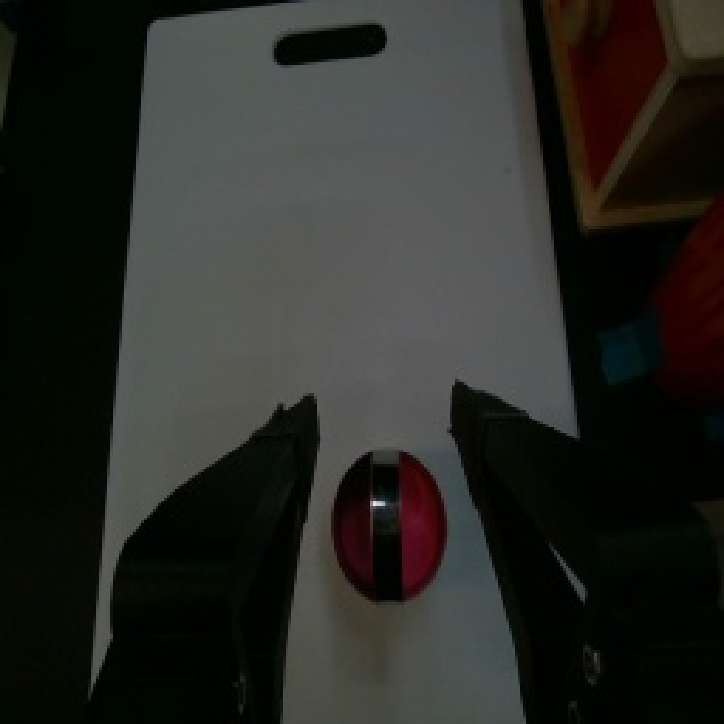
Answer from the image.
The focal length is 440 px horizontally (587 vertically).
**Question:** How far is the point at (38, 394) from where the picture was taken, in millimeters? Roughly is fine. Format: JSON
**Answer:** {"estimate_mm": 266}

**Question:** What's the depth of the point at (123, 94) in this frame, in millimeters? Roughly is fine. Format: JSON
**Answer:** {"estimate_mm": 306}

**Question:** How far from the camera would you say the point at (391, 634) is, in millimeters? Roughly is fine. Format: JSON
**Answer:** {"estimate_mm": 222}

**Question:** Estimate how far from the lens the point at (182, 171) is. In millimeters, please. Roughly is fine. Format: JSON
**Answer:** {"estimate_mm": 287}

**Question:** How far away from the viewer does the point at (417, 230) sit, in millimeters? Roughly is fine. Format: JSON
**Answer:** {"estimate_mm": 265}

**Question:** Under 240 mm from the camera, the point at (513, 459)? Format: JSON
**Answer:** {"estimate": true}

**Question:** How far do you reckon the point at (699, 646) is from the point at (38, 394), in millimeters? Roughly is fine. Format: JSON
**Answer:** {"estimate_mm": 318}

